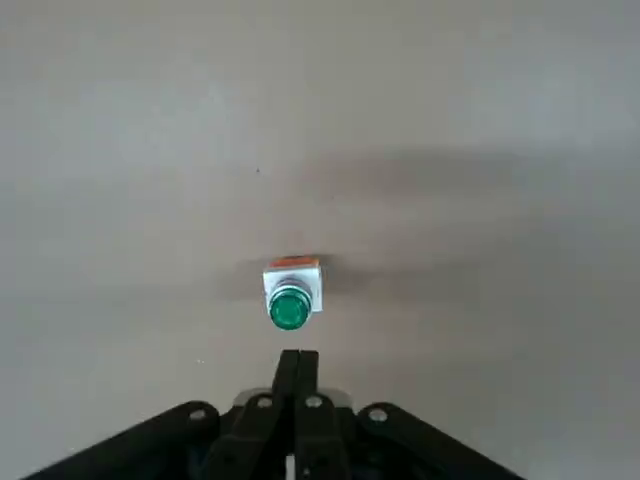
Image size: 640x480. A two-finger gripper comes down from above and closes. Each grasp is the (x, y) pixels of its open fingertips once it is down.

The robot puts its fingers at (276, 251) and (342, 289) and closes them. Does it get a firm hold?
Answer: No

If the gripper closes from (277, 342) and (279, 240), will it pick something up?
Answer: Yes

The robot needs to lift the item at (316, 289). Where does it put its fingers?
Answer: [[250, 288], [334, 300]]

